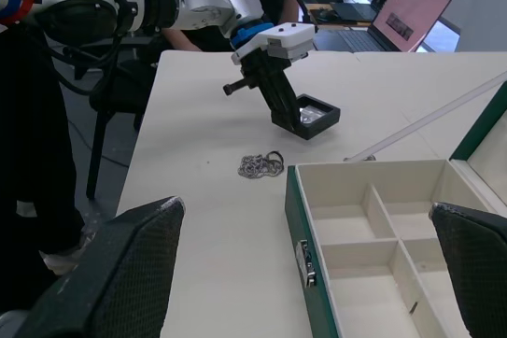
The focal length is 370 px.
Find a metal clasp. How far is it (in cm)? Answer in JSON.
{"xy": [302, 253], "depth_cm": 26.6}
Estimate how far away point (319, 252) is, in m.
0.257
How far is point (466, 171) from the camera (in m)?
0.358
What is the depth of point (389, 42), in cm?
115.9
